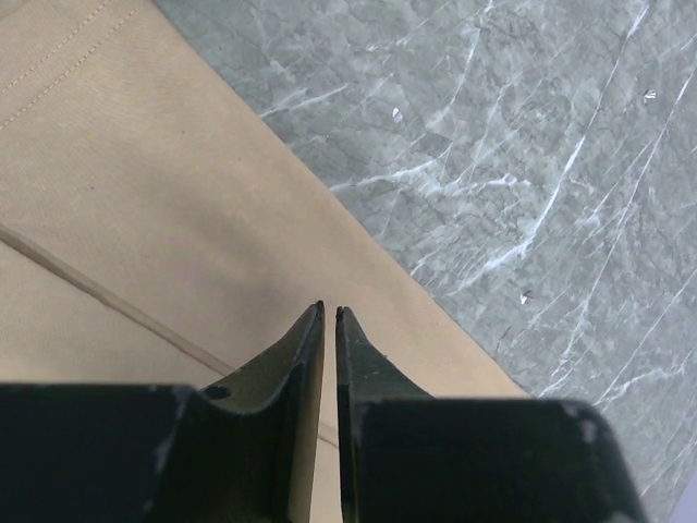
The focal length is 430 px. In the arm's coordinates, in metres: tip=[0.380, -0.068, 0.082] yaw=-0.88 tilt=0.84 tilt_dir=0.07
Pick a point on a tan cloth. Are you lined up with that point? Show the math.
Tan cloth: pixel (170, 239)
Going straight down, the gripper lands at: (257, 272)
Error right in the picture ~ -0.039 m
Error up in the picture ~ 0.019 m
Picture right, in the arm's axes = (cos(yaw), sin(yaw)) = (cos(-0.88), sin(-0.88)) = (0.637, -0.771)
Picture up, in the arm's axes = (-sin(yaw), cos(yaw)) = (0.771, 0.637)
Move = error right * picture right + error up * picture up = -0.039 * (0.637, -0.771) + 0.019 * (0.771, 0.637) = (-0.010, 0.042) m
Target = tip + move = (0.380, -0.068) + (-0.010, 0.042) = (0.370, -0.026) m
Distance to move = sqrt((-0.010)**2 + 0.042**2) = 0.043 m
Lined up (within 0.02 m)? 0.043 >= 0.02, so no
